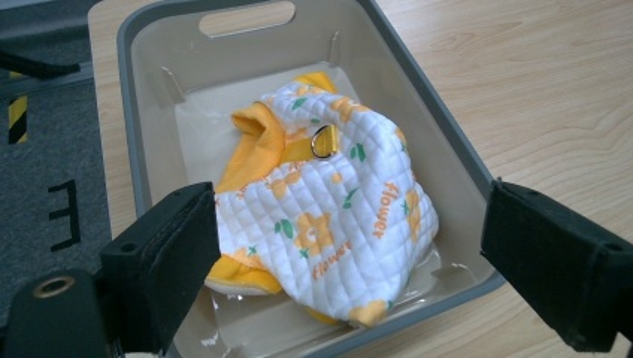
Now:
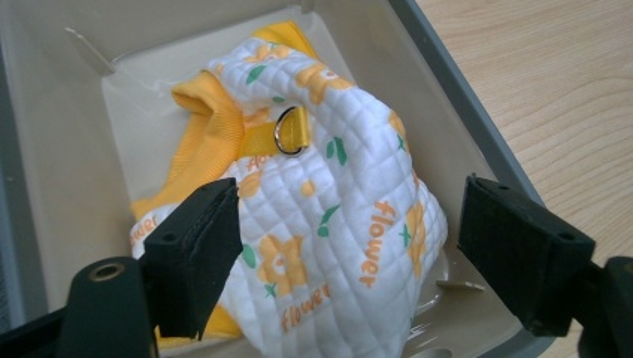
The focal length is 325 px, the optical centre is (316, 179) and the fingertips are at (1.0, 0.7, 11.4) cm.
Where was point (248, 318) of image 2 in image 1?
[286, 273]
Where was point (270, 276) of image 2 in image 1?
[304, 243]
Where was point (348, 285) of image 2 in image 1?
[365, 239]
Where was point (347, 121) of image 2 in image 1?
[366, 132]
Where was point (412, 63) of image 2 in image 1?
[412, 101]
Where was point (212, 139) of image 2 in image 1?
[262, 149]
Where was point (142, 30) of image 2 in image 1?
[211, 72]
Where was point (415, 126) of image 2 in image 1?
[415, 148]
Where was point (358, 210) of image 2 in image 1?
[373, 188]
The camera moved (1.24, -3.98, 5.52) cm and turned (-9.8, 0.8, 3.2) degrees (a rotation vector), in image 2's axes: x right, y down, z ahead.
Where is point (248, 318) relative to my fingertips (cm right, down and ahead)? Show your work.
In image 1: (286, 273)
Lens distortion: small
With the camera's turn undone = (286, 273) rotated by (9.8, -0.8, -3.2) degrees = (286, 217)
Parallax in y = 217 - 318 = -101 px
Pixels from centre = 217 - 179 = 38 px
Depth = (focal length * move down - pixels from centre * move ahead) / parallax = (325 * (-3.98) - 38 * 5.52) / (-101) = (-1293.5 - 209.76) / (-101) = -1503.26 / (-101) = 14.9 cm
Right of the camera = (x - centre x) * depth / focal length = (248 - 316) * 14.9 / 325 = -3.1 cm
Down from the camera = (y - centre y) * depth / focal length = (318 - 179) * 14.9 / 325 = 6.4 cm
From the fingertips = (right, down, depth) - fingertips = (-3.1, 6.4, 14.9) - (1.0, 0.7, 11.4) = (-4.1, 5.7, 3.5) cm
Between the fingers? no
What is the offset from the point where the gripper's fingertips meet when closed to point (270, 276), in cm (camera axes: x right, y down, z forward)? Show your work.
In image 1: (304, 243)
Lens distortion: small
With the camera's turn undone = (304, 243) rotated by (9.8, -0.8, -3.2) degrees = (302, 187)
Parallax in y = 187 - 276 = -89 px
Pixels from centre = 187 - 179 = 8 px
Depth = (focal length * move down - pixels from centre * move ahead) / parallax = (325 * (-3.98) - 8 * 5.52) / (-89) = (-1293.5 - 44.16) / (-89) = -1337.66 / (-89) = 15.0 cm
Right of the camera = (x - centre x) * depth / focal length = (270 - 316) * 15.0 / 325 = -2.1 cm
Down from the camera = (y - centre y) * depth / focal length = (276 - 179) * 15.0 / 325 = 4.5 cm
From the fingertips = (right, down, depth) - fingertips = (-2.1, 4.5, 15.0) - (1.0, 0.7, 11.4) = (-3.1, 3.8, 3.6) cm
Between the fingers? no
